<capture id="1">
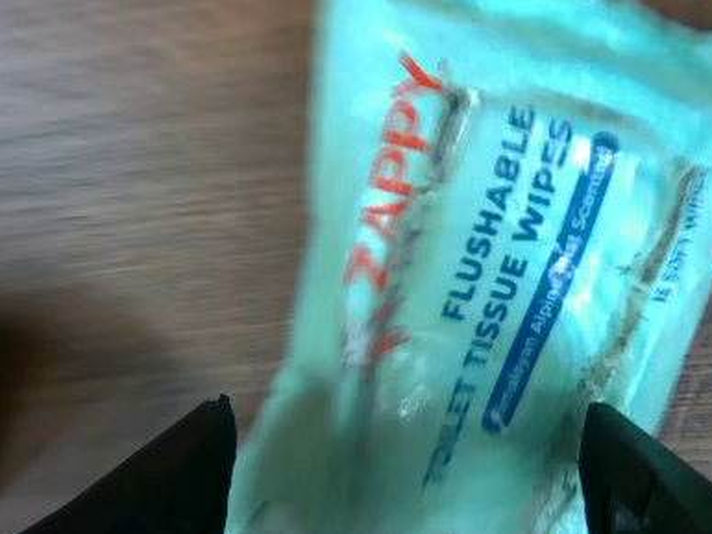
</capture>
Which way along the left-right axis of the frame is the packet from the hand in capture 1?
right

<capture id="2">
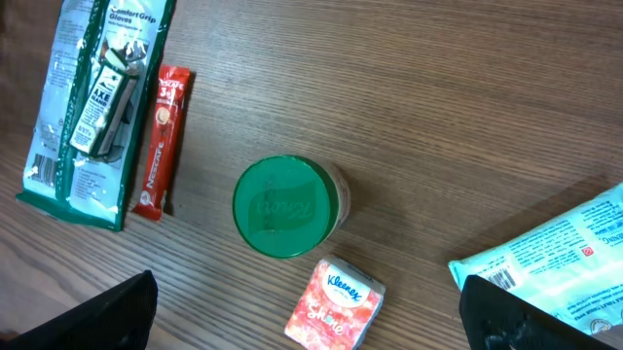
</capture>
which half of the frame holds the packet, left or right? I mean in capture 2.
left

